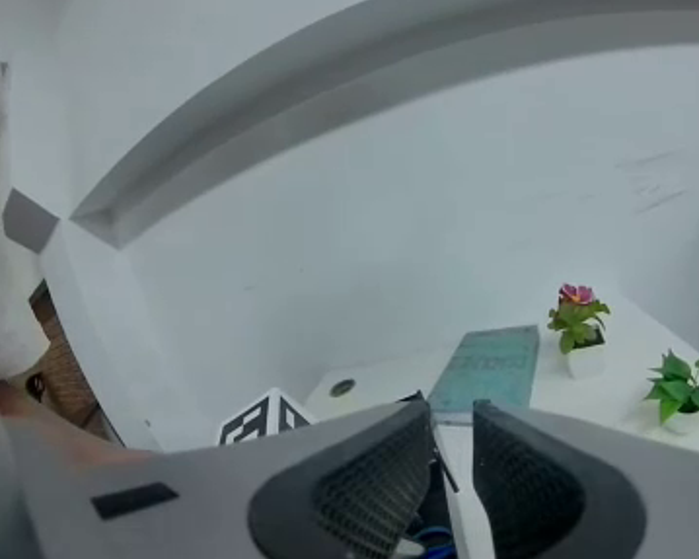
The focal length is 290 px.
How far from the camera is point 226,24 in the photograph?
0.486 meters

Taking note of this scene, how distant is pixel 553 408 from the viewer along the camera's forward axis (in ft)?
1.155

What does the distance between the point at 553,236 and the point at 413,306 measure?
0.364m

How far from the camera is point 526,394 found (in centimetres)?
37.9

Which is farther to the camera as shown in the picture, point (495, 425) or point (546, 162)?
point (546, 162)

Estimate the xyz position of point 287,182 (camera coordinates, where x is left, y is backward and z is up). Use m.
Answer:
(0.154, -0.702, 0.226)

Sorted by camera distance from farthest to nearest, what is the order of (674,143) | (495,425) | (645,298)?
(645,298), (674,143), (495,425)

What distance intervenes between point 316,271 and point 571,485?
0.714 meters

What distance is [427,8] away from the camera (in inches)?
16.83

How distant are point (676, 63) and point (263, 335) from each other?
51.07 inches

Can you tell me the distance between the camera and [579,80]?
409 mm

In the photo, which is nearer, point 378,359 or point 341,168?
point 341,168

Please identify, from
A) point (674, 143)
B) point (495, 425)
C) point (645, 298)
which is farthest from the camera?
point (645, 298)

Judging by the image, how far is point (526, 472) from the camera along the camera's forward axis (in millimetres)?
65

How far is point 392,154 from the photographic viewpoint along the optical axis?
23.60 inches

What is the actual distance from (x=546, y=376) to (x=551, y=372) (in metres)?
0.014

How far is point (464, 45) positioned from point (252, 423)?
2.334 feet

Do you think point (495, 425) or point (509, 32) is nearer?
point (495, 425)

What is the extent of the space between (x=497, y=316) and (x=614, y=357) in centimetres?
28.5

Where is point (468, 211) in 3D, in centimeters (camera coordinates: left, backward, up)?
(-24.6, -57.8, 14.6)

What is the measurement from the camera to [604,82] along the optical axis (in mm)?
387

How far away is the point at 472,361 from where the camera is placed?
1.705 ft

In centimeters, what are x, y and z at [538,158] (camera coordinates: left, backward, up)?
(-37.8, -49.2, 25.6)
